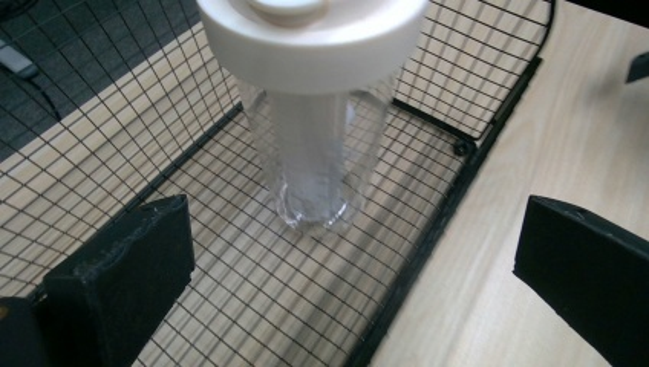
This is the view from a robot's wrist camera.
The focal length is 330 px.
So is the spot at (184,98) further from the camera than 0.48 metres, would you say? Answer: No.
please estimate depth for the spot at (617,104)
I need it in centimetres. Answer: The spot at (617,104) sits about 32.3 centimetres away.
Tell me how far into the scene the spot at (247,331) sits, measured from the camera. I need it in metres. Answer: Estimated at 0.226 metres.
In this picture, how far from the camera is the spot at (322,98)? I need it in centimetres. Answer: The camera is 11.9 centimetres from the spot at (322,98).
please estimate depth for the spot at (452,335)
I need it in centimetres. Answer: 22.6 centimetres, roughly.
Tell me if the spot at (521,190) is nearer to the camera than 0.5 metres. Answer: Yes.
